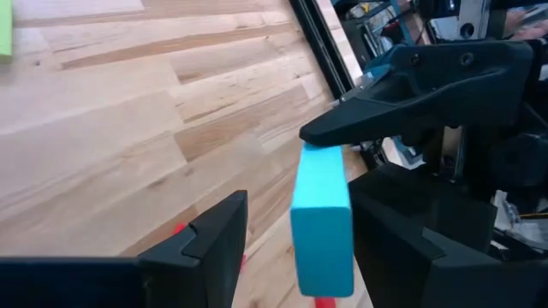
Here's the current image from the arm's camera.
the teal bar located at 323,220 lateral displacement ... right by 0.4 cm
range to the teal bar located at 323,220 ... 8.0 cm
